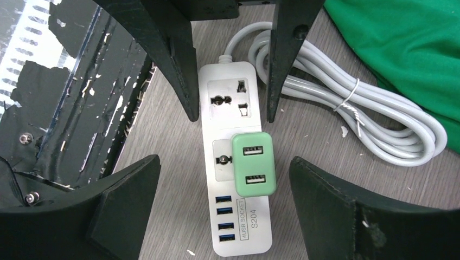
If a waterline drawn on the image rose steadily from its bottom edge, which of the pale green USB plug or the white power strip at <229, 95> would it reach first? the pale green USB plug
Is the horizontal gap from the green cloth at <401, 32> to the right edge bigger than half the image width? no
